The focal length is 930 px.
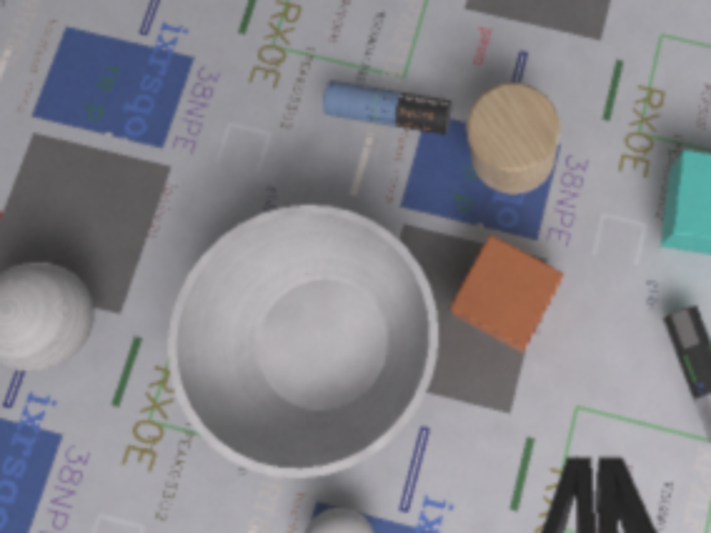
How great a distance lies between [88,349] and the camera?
1.279 ft

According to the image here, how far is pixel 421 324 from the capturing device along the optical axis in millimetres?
347

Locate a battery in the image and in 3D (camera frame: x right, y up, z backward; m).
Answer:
(704, 376), at (0.130, -0.041, -0.335)

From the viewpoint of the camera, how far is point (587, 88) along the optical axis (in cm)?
37.2

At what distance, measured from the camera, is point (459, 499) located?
35.7cm

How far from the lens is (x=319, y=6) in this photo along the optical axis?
39.7 centimetres

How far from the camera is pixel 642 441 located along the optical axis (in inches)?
13.73

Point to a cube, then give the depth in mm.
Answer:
(506, 294), 335 mm

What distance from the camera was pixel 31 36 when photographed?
0.415 meters

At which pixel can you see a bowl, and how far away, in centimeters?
(304, 341), 37.2 centimeters

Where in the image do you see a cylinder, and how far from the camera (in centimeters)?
(514, 136), 33.5 centimeters
